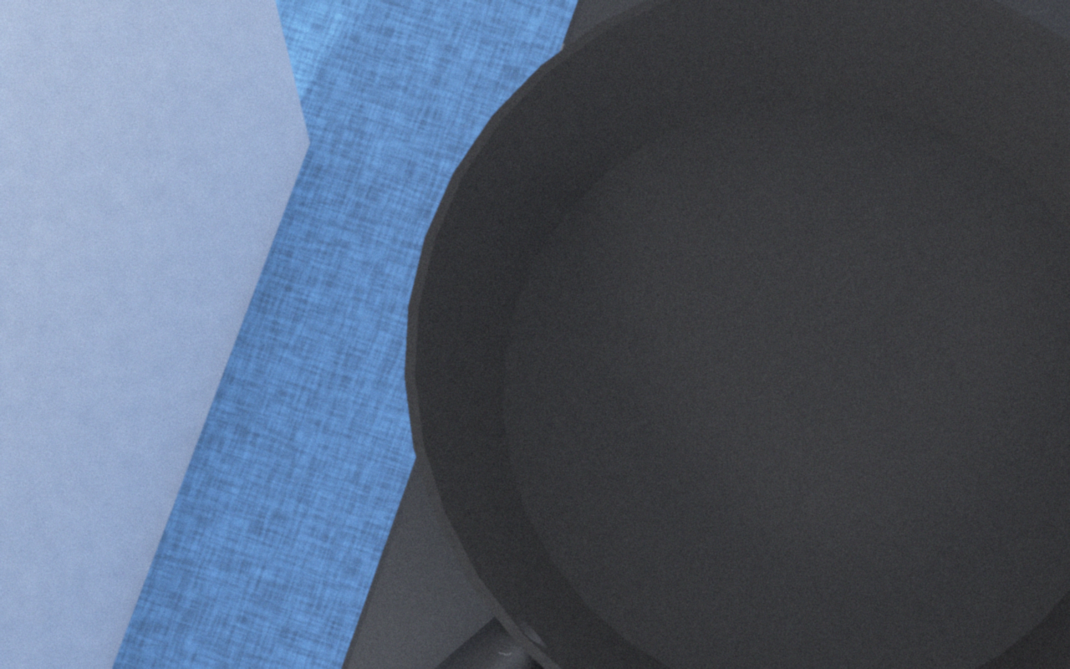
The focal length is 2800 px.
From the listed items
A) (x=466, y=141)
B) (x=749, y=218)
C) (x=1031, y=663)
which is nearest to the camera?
(x=1031, y=663)

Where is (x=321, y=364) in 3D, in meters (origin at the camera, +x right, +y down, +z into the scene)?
(-0.125, 0.017, 1.641)

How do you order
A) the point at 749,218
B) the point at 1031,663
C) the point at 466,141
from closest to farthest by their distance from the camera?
the point at 1031,663
the point at 749,218
the point at 466,141

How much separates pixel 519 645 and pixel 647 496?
75 mm

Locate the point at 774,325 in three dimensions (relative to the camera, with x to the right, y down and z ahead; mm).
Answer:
(71, -3, 835)

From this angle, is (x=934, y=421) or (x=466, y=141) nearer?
(x=934, y=421)

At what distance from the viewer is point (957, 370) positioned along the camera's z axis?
830mm

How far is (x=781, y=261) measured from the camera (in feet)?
2.757

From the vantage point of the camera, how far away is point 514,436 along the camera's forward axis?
32.51 inches

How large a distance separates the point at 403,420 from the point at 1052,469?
0.842 m

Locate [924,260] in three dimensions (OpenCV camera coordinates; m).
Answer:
(0.117, -0.022, 0.840)

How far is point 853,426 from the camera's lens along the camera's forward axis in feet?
2.709

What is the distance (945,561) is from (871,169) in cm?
12.2

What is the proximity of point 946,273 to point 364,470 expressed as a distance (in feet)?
2.694

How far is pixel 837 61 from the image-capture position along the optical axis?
0.844m

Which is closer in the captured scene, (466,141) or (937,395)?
(937,395)

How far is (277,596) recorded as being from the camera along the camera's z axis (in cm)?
160.3

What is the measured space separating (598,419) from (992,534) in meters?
0.120

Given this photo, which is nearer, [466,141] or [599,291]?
[599,291]

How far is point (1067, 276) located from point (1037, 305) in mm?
13

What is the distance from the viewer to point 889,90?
84.8 cm

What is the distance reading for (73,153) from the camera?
1189 mm

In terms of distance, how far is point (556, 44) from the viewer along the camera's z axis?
1.697 metres
